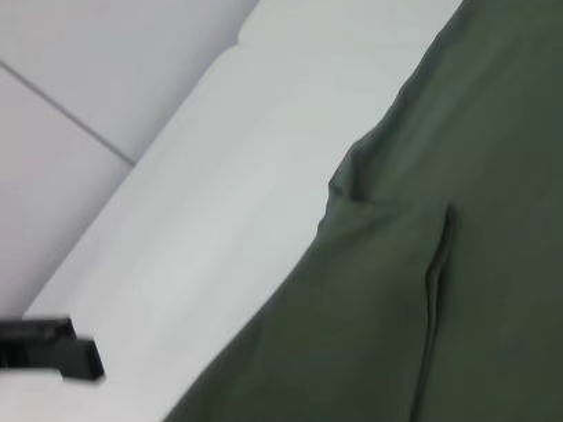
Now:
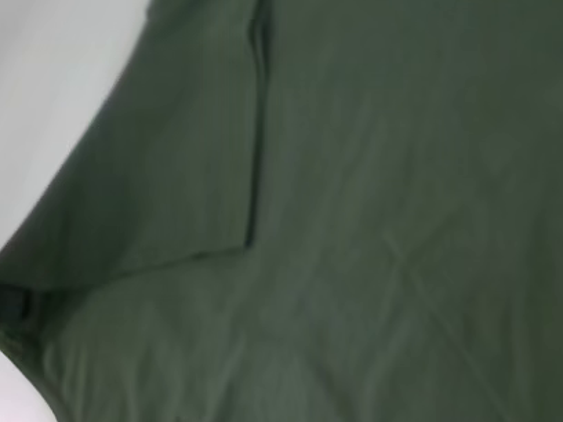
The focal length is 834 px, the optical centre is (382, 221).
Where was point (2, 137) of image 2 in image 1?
[139, 304]
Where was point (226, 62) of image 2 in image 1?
[396, 301]
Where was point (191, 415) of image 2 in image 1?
out of view
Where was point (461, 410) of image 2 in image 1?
out of view
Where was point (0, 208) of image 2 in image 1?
[123, 380]
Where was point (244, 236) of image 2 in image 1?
out of view
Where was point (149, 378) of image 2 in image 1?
out of view
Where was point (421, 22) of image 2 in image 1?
out of view
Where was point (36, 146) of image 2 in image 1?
[173, 325]
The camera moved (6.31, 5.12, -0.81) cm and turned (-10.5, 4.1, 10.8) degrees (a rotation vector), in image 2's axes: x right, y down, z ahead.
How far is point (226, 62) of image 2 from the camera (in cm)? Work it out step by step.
In image 1: (396, 301)
Lens distortion: small
Without the rotation = (396, 301) rotated by (10.5, -4.1, -10.8) degrees = (337, 150)
Disparity in x = 337 - 226 = 111 px
Pixels from centre = 337 - 382 = -45 px
Depth = (focal length · move right - pixels from centre · move ahead) / disparity = (834 · 6.31 - (-45) · (-0.81)) / 111 = (5262.54 - 36.45) / 111 = 5226.09 / 111 = 47.1 cm
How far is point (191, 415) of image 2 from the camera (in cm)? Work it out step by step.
In image 1: out of view, so can't triangulate
Depth by eye ≈ 41.2 cm
